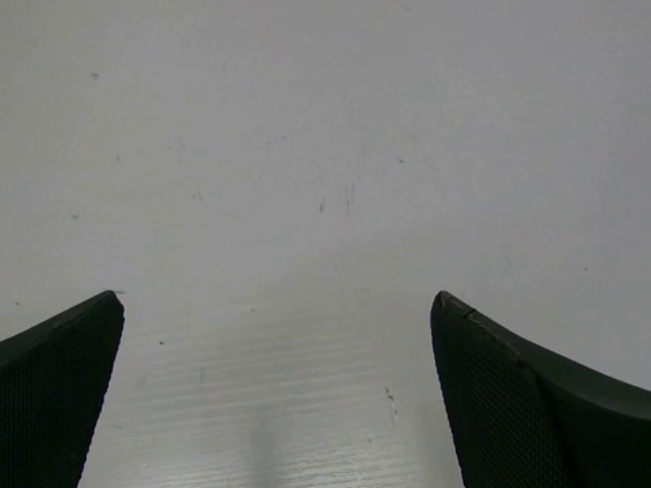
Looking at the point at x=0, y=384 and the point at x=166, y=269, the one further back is the point at x=166, y=269.
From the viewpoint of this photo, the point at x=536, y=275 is 24.7 cm away.
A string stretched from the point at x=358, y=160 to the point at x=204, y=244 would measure 9.4 cm.
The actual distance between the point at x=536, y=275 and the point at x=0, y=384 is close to 22.1 cm.
